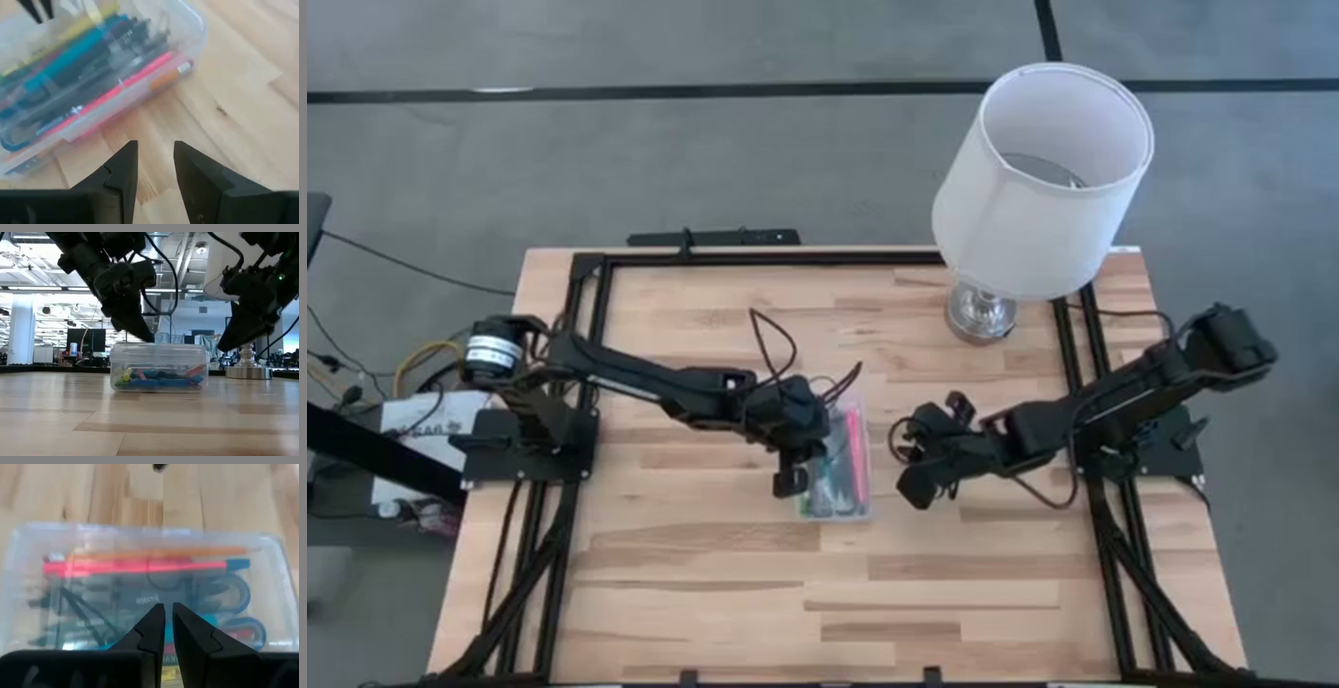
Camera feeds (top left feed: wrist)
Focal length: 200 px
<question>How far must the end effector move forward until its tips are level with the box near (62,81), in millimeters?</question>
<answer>94</answer>
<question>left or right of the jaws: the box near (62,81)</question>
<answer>left</answer>
